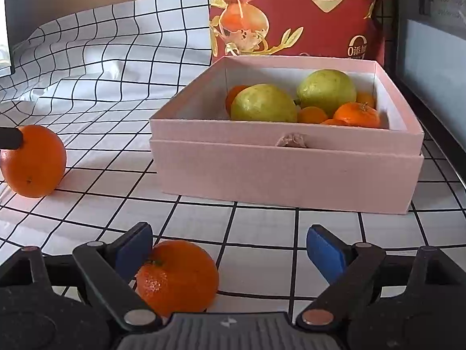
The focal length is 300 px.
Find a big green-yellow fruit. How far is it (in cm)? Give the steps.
Pixel: (262, 102)
Edge pixels: (233, 101), (294, 103)
Size in pixels = sqrt((294 - 233)**2 + (103 - 101)**2) = 61 px
Actual size ~ 5.7 cm
Depth = focal length * actual size / size in pixels = 300 * 5.7 / 61 = 28.0 cm
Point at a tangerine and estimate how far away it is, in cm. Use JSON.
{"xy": [33, 170], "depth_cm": 22.7}
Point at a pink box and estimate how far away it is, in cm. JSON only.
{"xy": [208, 155], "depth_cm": 21.4}
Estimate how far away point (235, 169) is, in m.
0.21
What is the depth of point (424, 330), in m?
0.04
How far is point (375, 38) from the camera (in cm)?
31.7
